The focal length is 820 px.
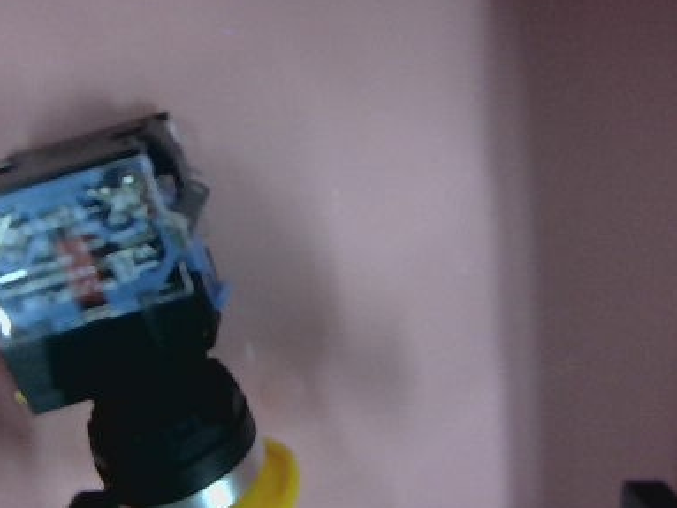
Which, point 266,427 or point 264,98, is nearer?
point 264,98

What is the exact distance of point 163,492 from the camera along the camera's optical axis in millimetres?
131

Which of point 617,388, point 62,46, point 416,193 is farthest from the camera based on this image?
point 617,388

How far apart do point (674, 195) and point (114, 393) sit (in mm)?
115

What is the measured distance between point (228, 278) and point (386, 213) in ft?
0.109

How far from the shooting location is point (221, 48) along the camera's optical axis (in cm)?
14.3

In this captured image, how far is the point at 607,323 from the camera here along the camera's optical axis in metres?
0.177

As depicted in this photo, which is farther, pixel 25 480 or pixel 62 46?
pixel 25 480

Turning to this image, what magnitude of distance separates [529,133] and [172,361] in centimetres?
8.0

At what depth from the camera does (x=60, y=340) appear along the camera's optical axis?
0.126 metres

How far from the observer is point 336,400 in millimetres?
173

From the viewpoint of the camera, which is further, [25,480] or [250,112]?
[25,480]

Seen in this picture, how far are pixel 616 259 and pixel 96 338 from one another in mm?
105

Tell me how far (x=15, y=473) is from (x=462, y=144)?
0.112 m

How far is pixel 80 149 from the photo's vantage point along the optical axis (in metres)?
0.130

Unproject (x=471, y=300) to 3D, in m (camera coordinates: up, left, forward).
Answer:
(-0.009, -0.027, 0.170)

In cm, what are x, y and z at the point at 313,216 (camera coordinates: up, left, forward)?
(0.7, 0.5, 15.7)

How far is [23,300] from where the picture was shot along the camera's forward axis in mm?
123

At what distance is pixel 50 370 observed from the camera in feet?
0.416

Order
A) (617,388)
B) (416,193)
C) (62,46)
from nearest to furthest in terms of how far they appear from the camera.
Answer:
(62,46)
(416,193)
(617,388)

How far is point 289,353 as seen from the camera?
16.8 cm

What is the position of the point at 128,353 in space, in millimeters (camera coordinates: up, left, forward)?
(-15, 33, 128)

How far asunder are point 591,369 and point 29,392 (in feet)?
0.379
